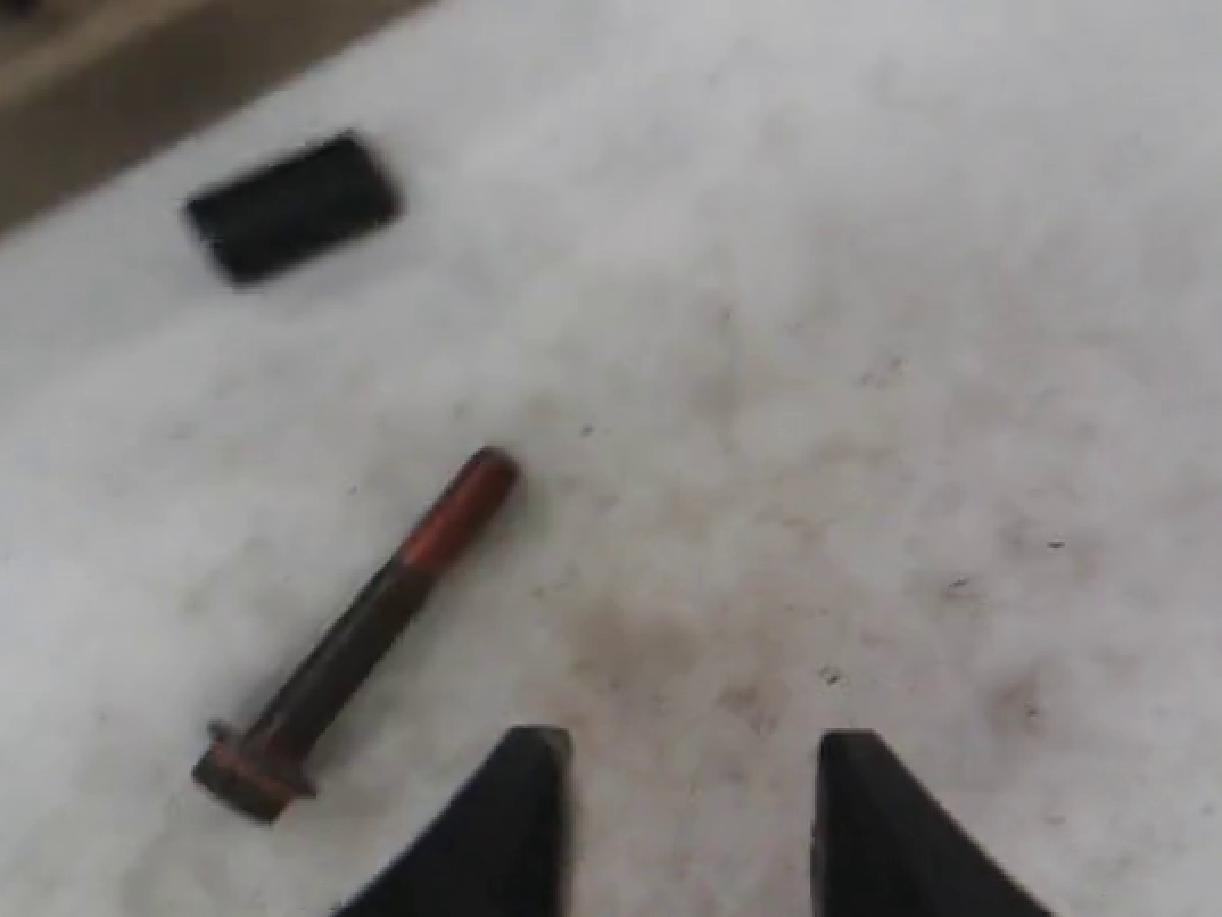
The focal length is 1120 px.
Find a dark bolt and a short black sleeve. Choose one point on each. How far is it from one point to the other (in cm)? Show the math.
Dark bolt: pixel (362, 640), depth ≈ 19.3 cm
Short black sleeve: pixel (294, 205), depth ≈ 20.3 cm
Offset in the image plane ≈ 7.8 cm
Depth offset = 20.3 − 19.3 = 1.0 cm
Distance = √(offset in the image plane² + depth offset²) = √(7.8² + 1.0²) = 7.9 cm
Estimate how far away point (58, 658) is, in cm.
19.2
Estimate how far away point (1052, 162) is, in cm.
26.1
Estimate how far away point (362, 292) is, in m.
0.220
